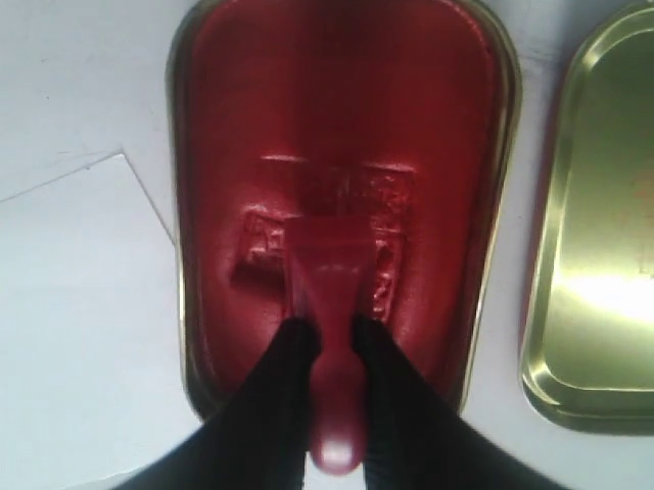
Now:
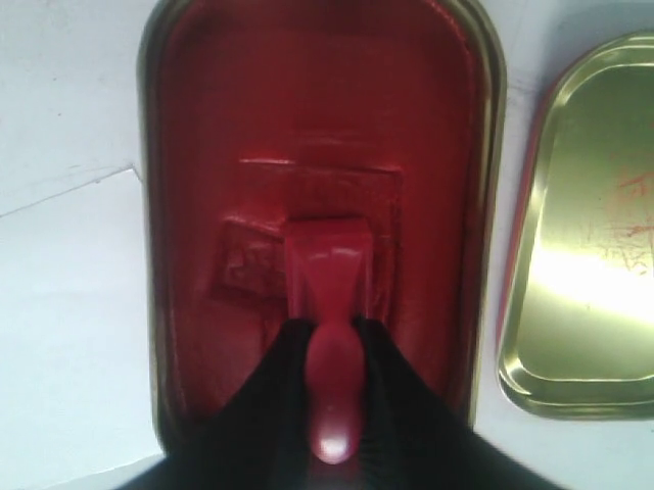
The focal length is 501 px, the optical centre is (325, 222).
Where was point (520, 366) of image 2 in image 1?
[547, 373]
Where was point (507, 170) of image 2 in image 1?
[525, 152]
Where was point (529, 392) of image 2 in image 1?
[559, 402]
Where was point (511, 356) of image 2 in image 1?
[536, 361]
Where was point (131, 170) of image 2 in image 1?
[121, 156]
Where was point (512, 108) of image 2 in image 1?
[528, 82]
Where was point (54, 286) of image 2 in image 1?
[48, 279]
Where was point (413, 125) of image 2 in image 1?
[415, 99]
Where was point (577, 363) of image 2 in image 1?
[612, 371]
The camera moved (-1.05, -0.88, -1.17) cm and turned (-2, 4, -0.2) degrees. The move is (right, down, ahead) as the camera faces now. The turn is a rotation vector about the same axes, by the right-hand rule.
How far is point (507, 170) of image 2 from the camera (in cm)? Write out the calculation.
Match in image 1: (525, 152)
Lens distortion: small
With the camera's turn undone = (525, 152) rotated by (2, -4, 0.2) degrees = (487, 137)
Disparity in y = 137 - 170 = -33 px
Pixels from centre = 137 - 222 = -85 px
Depth = (focal length × move down - pixels from centre × move ahead) / disparity = (501 × (-0.88) - (-85) × (-1.17)) / (-33) = (-440.88 - 99.45) / (-33) = -540.33 / (-33) = 16.4 cm
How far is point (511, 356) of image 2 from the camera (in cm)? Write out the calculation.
Match in image 1: (536, 361)
Lens distortion: small
With the camera's turn undone = (536, 361) rotated by (2, -4, 0.2) degrees = (494, 340)
Disparity in x = 494 - 511 = -17 px
Pixels from centre = 494 - 325 = 169 px
Depth = (focal length × move right - pixels from centre × move ahead) / disparity = (501 × (-1.05) - 169 × (-1.17)) / (-17) = (-526.05 - (-197.73)) / (-17) = -328.32 / (-17) = 19.3 cm
